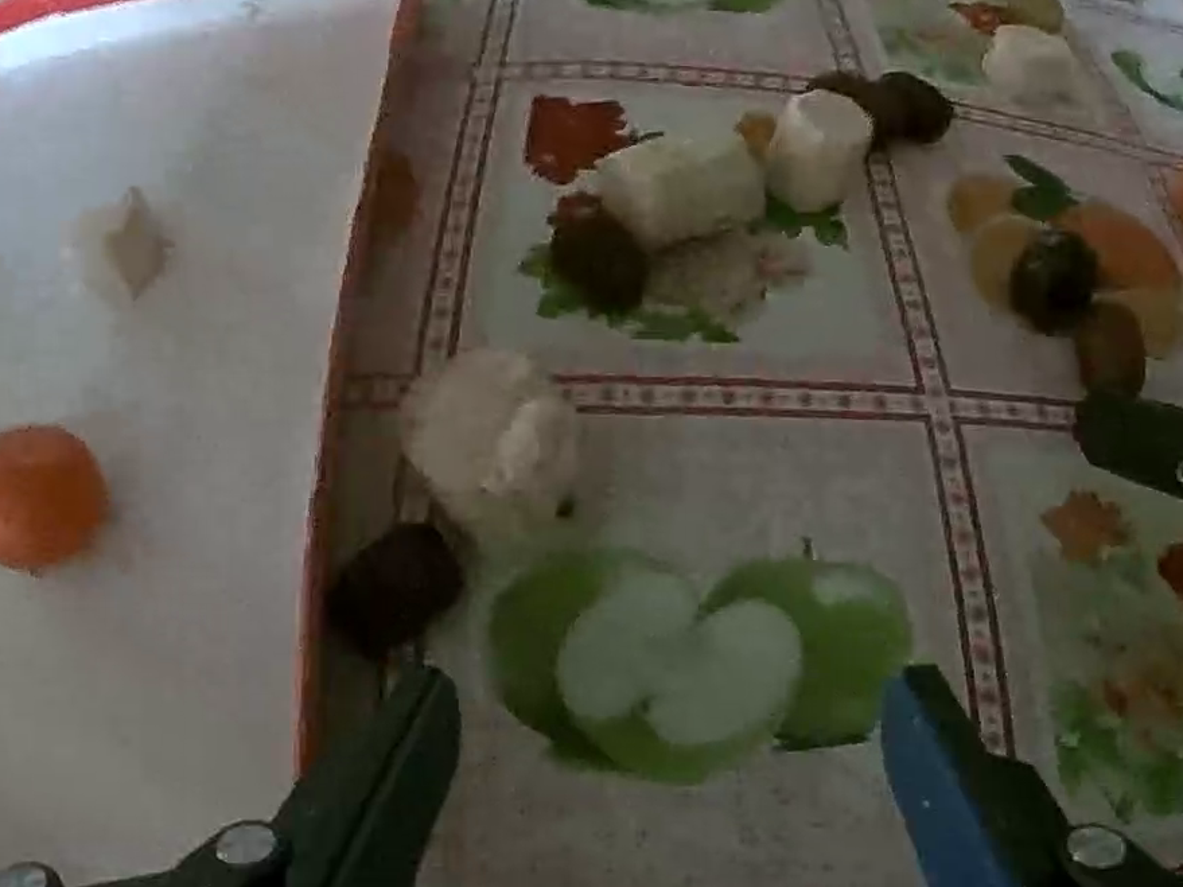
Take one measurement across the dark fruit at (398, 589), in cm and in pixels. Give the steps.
Actual span ≈ 2.0 cm
Edges: (360, 548), (433, 627)
Apparent span = √((433 − 360)² + (627 − 548)²) = 108 px
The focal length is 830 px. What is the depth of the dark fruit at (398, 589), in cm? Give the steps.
Depth = focal length × actual span ÷ apparent span = 830 × 2.0 ÷ 108 = 15.4 cm
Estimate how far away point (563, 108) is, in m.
0.230
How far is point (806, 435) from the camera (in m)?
0.185
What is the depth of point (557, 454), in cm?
14.8
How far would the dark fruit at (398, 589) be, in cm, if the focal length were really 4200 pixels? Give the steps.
Depth = focal length × actual span ÷ apparent span = 4200 × 2.0 ÷ 108 = 77.8 cm
